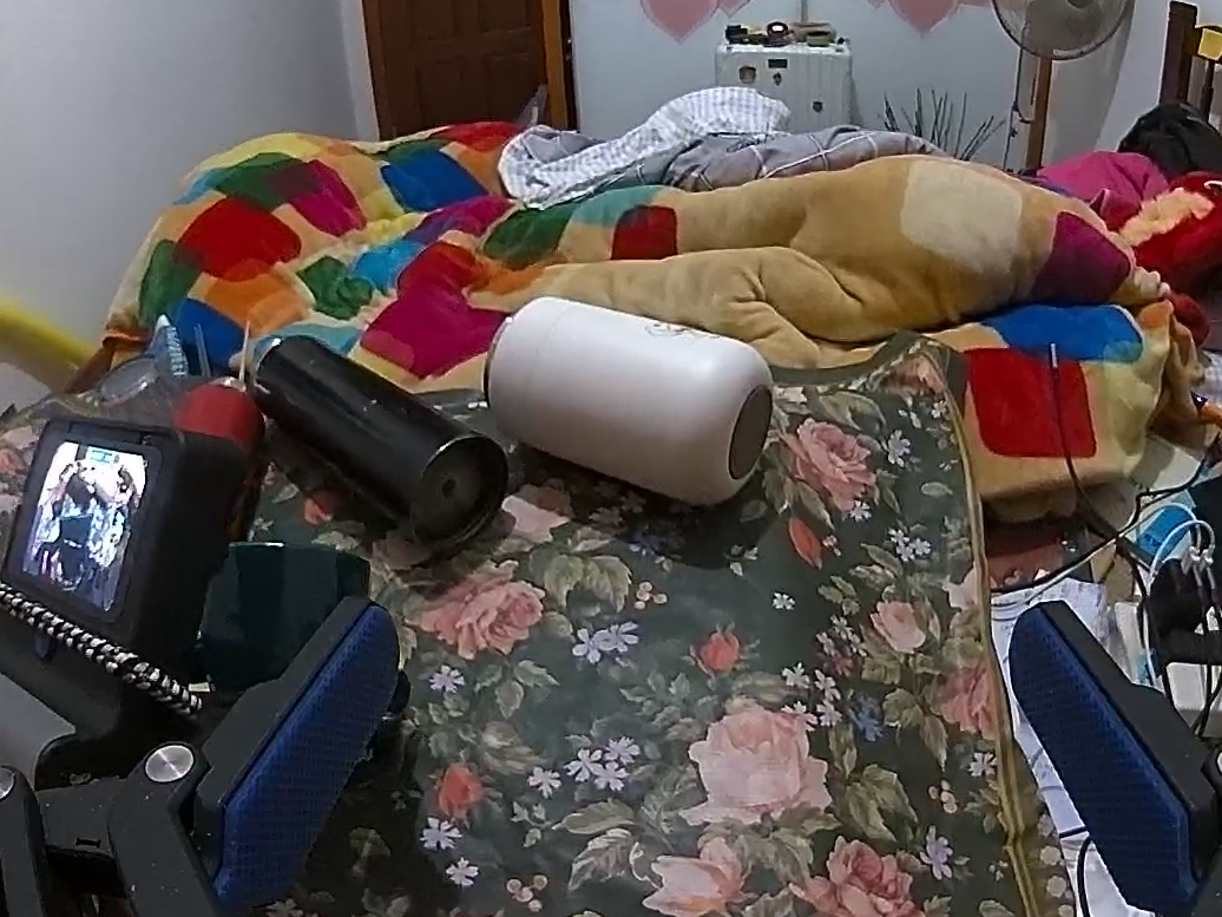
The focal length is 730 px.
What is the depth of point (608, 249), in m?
0.846
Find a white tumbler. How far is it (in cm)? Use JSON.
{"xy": [650, 405], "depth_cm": 33.5}
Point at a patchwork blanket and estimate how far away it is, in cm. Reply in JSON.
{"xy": [1070, 320], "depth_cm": 63.2}
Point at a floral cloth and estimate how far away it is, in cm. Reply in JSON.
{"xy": [703, 857], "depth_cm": 22.7}
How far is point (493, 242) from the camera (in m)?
0.878
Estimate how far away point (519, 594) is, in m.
0.330
